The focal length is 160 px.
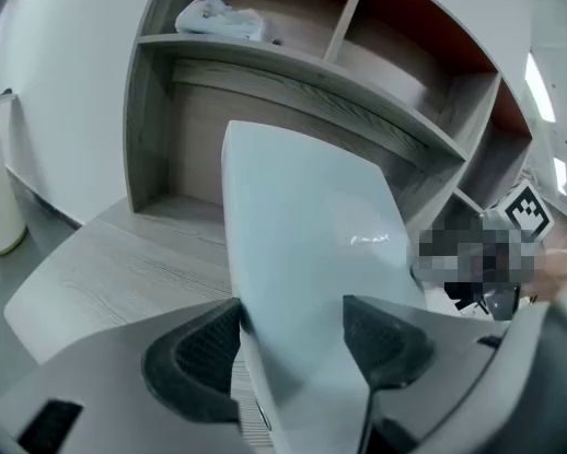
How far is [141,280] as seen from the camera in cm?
20.9

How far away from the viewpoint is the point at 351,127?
11.74 inches

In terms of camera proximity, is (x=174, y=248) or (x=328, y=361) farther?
(x=174, y=248)

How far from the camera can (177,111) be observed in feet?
0.96

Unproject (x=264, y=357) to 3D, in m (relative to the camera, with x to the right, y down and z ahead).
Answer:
(-0.010, 0.070, 0.076)

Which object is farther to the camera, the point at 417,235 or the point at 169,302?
the point at 417,235

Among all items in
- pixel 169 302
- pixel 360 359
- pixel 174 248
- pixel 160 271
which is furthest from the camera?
pixel 174 248

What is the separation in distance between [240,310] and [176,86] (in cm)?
44.9

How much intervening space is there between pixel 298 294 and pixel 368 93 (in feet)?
0.90

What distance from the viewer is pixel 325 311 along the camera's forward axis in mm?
95

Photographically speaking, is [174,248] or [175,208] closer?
[174,248]

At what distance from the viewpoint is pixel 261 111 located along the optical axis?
0.981ft

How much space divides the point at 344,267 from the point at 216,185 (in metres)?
0.39

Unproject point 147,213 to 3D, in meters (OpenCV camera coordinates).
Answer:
(-0.310, -0.027, 0.315)

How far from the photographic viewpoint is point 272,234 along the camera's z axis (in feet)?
0.33

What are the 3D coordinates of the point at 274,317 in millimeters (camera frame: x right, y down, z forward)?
(-5, 49, 84)

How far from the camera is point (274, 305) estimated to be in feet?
0.28

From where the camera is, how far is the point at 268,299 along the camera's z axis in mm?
86

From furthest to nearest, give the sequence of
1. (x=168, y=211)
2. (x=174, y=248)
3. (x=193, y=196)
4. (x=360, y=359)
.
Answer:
1. (x=193, y=196)
2. (x=168, y=211)
3. (x=174, y=248)
4. (x=360, y=359)

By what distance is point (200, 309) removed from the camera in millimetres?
69

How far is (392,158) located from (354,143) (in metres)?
0.11

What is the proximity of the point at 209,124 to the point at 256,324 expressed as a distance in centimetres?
39.6

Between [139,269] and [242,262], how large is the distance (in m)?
0.25
